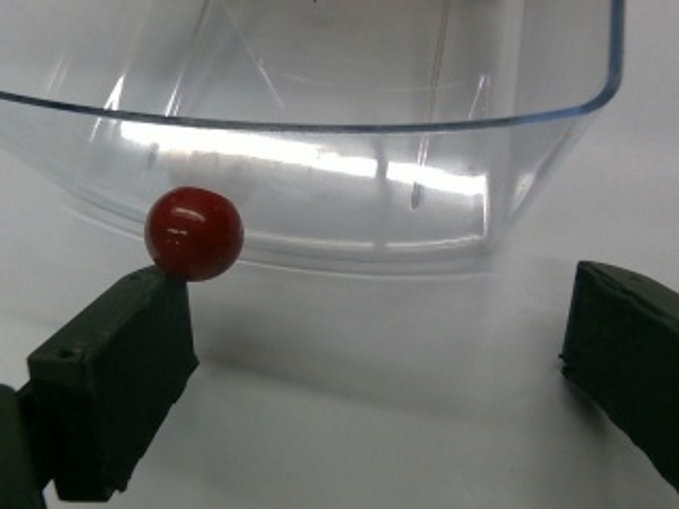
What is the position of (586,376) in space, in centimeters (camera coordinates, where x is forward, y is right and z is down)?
(8.5, 4.6, 2.3)

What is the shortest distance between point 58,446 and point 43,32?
176 millimetres

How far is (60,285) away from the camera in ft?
0.399

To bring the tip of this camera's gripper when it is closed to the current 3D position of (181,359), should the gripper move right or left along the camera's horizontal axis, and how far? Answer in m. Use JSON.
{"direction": "left", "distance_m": 0.038}

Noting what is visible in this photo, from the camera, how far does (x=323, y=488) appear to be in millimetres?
94

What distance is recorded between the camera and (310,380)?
0.342 feet

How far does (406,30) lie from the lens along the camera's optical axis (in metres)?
0.156

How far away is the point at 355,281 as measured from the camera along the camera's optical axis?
0.377ft

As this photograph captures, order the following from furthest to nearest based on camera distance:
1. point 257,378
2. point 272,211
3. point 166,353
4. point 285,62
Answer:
point 285,62, point 272,211, point 257,378, point 166,353

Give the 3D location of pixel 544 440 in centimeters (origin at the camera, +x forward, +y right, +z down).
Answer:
(9.4, 4.2, 3.8)

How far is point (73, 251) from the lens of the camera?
4.97 inches

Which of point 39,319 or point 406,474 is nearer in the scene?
point 406,474

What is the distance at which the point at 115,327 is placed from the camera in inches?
2.53

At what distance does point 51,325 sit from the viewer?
116 mm

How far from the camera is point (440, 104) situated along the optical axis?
13.9 cm

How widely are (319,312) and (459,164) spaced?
5.7cm

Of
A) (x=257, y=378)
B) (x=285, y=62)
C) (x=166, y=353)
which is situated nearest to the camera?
(x=166, y=353)

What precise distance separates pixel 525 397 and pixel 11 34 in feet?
0.708

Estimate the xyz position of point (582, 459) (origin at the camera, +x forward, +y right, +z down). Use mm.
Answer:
(92, 49, 41)

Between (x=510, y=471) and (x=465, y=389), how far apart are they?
1.8 cm

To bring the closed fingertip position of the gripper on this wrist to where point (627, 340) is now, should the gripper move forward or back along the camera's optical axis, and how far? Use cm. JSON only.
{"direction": "back", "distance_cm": 4.1}

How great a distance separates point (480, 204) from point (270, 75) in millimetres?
81

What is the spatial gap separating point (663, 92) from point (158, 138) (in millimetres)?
152

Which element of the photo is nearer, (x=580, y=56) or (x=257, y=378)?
(x=257, y=378)

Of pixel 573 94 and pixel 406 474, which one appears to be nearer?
pixel 406 474

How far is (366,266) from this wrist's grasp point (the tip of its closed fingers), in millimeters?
6

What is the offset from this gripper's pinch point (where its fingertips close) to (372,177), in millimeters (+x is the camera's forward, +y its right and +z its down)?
(17, 0, -28)
